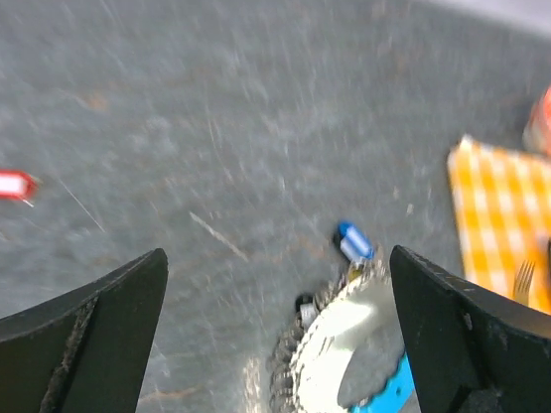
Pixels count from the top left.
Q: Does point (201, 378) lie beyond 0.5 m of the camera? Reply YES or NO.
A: NO
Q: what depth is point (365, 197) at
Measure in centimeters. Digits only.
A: 43.5
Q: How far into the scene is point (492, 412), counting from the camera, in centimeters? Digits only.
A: 7.7
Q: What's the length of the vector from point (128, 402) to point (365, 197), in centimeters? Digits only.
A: 35.9
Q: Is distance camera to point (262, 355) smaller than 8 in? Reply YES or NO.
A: NO
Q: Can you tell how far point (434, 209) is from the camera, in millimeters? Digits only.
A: 466
